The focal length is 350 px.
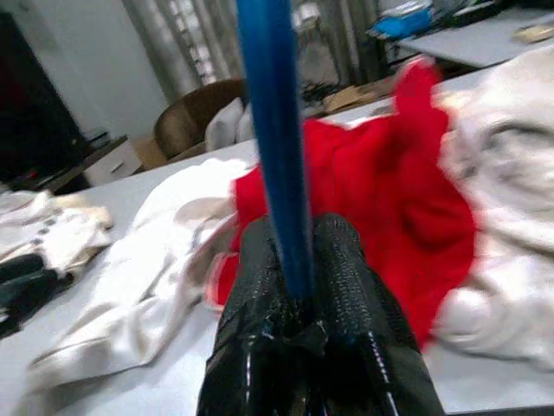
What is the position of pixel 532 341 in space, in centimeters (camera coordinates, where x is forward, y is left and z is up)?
(19.9, -14.4, -7.9)

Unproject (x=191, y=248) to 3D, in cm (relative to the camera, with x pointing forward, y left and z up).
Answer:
(40.8, 10.1, -5.3)

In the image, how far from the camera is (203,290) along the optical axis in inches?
14.19

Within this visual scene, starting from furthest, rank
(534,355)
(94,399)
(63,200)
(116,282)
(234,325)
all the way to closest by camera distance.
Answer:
(63,200) → (116,282) → (94,399) → (534,355) → (234,325)

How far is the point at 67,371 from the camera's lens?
31.1 cm

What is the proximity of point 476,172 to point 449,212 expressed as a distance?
0.07 metres

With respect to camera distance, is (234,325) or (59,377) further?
(59,377)

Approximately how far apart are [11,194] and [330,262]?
1.983 feet

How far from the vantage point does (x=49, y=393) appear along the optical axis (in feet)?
0.98

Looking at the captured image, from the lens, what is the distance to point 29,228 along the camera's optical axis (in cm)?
50.0

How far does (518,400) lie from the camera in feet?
0.64

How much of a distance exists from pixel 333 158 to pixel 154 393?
9.06 inches

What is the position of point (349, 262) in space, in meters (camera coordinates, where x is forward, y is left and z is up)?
(0.068, -0.014, -0.012)

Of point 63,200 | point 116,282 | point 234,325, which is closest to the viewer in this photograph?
point 234,325

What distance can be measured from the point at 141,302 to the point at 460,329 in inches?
11.62

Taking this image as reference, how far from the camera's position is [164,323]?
330mm

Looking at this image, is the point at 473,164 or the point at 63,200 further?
the point at 63,200

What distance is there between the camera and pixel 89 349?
1.060 feet

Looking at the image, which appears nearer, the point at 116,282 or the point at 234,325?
the point at 234,325

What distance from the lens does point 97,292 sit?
0.38m

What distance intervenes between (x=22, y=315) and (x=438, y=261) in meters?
0.30

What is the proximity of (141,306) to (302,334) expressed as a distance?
340 millimetres

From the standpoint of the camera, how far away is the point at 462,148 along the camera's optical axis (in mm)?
302
